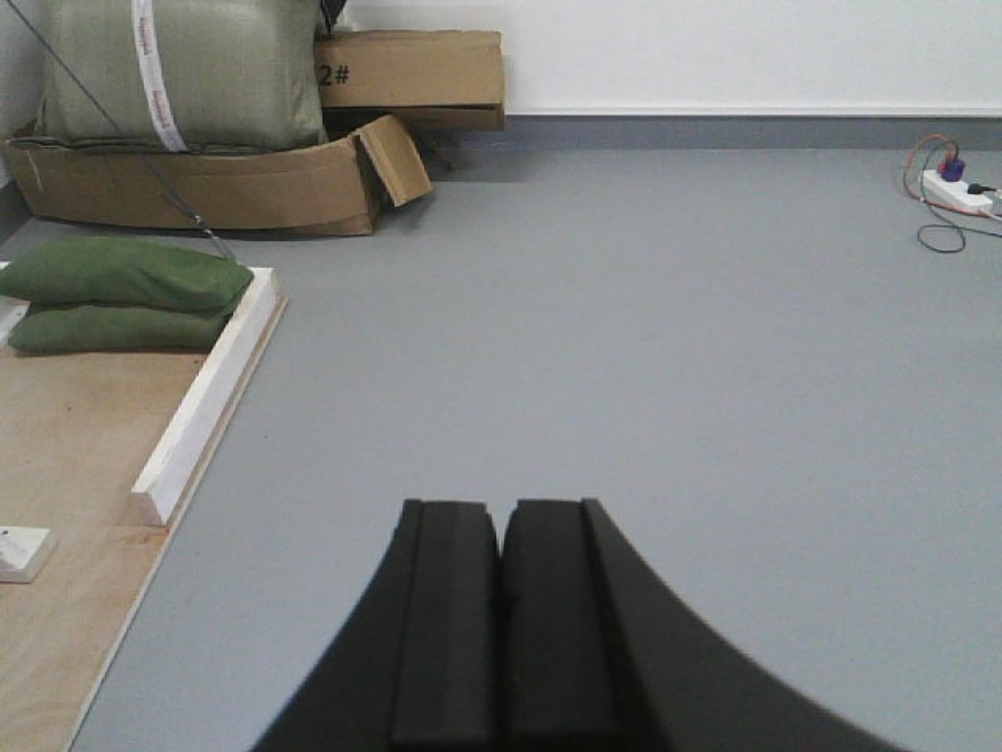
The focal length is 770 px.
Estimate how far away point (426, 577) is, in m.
0.113
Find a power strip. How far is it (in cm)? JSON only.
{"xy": [941, 191], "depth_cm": 213.6}
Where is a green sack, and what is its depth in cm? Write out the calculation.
Pixel: (74, 270)
Endpoints: (125, 303), (128, 239)
Size in the image = √((128 − 125)² + (303 − 239)²) = 64 px
Actual size ≈ 13.3 cm
Distance = focal length × actual size ÷ size in the image = 770 × 13.3 ÷ 64 = 160.0 cm
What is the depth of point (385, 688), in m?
0.090
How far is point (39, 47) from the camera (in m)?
2.121
